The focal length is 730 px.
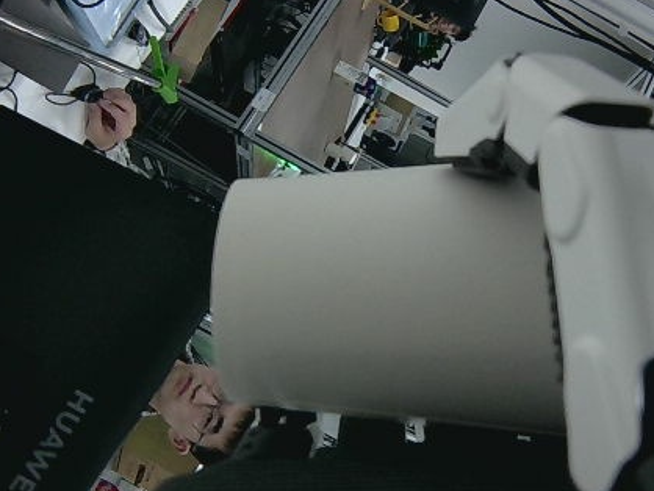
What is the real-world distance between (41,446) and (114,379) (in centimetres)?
8.2

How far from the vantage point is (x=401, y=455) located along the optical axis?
0.487ft

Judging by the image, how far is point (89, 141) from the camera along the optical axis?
128.8 centimetres

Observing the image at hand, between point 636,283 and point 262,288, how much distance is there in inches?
3.05

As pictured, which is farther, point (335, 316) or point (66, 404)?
point (66, 404)

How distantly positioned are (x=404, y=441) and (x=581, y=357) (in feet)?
0.231

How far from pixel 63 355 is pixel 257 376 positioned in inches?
23.14

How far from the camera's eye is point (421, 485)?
0.110m

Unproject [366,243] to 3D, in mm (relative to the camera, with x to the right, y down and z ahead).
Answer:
(8, 0, 139)

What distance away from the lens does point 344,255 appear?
13.9 centimetres

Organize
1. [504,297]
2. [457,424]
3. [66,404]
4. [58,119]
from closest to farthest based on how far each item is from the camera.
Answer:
[504,297] → [457,424] → [66,404] → [58,119]

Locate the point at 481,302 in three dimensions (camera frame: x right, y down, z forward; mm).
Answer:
(28, 10, 130)

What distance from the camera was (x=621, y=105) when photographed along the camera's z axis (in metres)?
0.097

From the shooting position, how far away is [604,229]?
90 millimetres

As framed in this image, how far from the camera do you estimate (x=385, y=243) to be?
0.450ft

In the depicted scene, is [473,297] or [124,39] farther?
[124,39]

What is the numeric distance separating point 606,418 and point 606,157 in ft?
0.110

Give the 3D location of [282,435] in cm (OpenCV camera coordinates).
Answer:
(-1.0, 4.2, 16.0)

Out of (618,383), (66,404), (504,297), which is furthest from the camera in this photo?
(66,404)

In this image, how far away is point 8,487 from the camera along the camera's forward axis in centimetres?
64.3

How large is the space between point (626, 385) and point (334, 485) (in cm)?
4.8

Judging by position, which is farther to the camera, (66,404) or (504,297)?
(66,404)

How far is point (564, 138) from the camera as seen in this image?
0.097 metres
